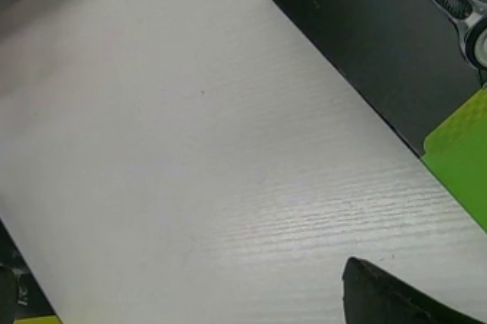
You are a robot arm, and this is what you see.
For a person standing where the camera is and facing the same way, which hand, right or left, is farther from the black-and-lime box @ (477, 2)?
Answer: left
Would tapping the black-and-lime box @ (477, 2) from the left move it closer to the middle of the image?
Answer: no
